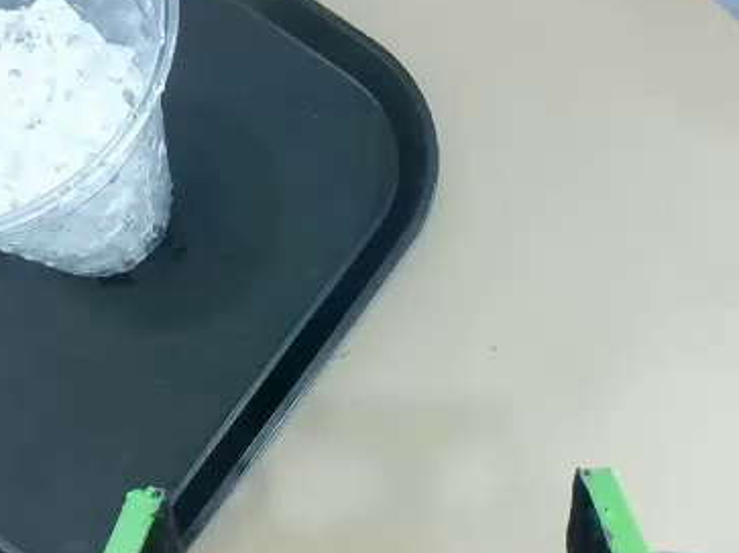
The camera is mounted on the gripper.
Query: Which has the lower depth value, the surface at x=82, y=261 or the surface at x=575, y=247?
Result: surface at x=82, y=261
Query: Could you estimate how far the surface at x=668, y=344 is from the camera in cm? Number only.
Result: 30.0
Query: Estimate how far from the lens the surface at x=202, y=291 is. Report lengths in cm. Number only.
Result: 27.2
